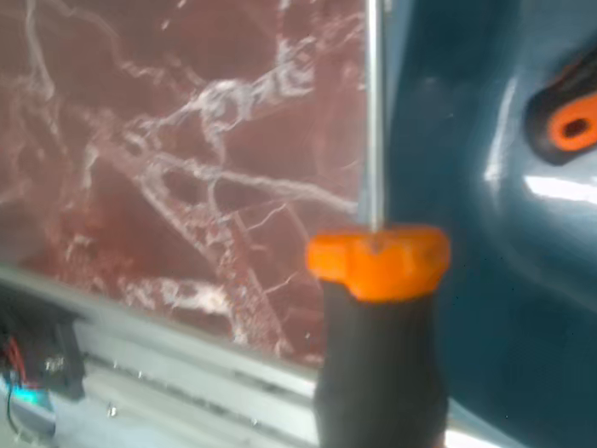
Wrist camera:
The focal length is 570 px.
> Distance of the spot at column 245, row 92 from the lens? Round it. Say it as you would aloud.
Ten inches.
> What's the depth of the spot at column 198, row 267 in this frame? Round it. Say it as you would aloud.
Thirteen inches.
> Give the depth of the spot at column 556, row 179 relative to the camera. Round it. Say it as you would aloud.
Seven inches.
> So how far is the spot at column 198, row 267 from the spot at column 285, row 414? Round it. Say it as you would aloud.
Three inches.
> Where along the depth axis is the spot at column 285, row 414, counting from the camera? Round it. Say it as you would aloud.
Thirteen inches.
